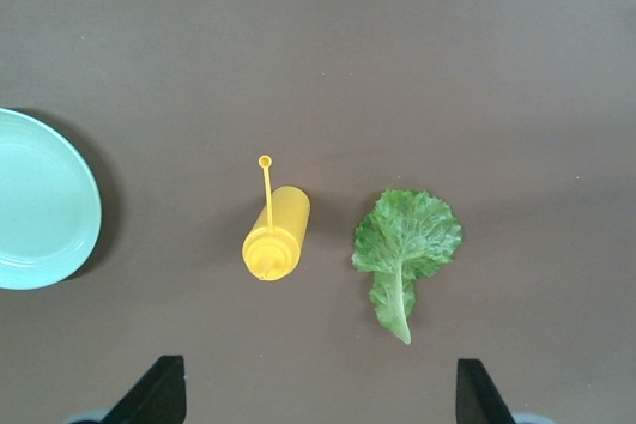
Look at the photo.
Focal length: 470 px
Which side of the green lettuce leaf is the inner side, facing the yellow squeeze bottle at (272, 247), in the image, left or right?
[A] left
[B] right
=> [A] left
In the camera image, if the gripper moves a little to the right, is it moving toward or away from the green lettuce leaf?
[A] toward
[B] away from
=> [A] toward
